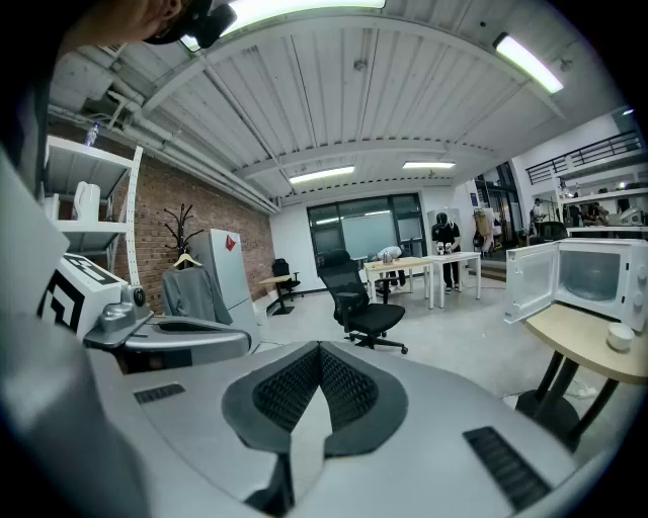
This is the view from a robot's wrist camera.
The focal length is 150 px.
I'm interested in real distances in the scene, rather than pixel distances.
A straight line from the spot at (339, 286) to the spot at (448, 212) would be 4.02 meters long.
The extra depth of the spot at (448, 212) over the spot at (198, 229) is 1.57 meters.
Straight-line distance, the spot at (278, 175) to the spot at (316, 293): 3.09 meters.
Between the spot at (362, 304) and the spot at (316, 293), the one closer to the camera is the spot at (362, 304).
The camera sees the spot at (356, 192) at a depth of 4.02 meters.
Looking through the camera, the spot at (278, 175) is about 2.90 meters away.
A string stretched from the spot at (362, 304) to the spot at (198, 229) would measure 2.36 meters.
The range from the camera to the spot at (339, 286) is 1.60 meters.
